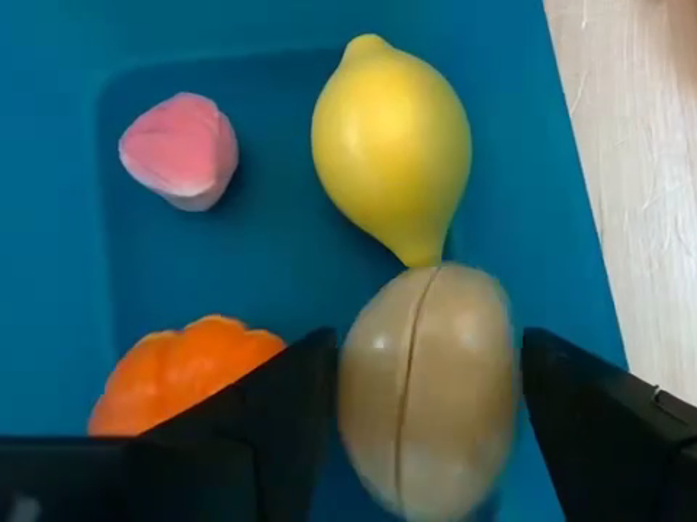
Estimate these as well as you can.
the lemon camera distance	4 inches
